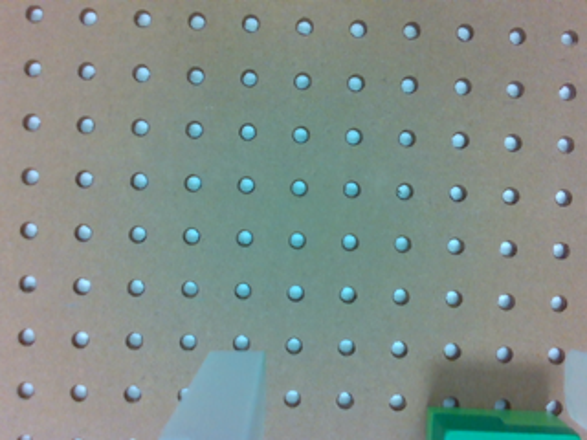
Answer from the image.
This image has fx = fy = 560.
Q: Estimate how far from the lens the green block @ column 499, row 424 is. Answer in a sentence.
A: From where the picture was taken, the green block @ column 499, row 424 is about 25.3 cm away.
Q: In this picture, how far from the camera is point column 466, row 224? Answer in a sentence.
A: Looking through the camera, point column 466, row 224 is about 27.2 cm away.
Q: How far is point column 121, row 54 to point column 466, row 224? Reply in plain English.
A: Straight-line distance, point column 121, row 54 to point column 466, row 224: 18.3 cm.
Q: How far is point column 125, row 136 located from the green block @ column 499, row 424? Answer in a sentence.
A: The vector from point column 125, row 136 to the green block @ column 499, row 424 has a length of 21.6 cm.
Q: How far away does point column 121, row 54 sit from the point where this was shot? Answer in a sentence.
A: From where the picture was taken, point column 121, row 54 is about 26.7 cm away.
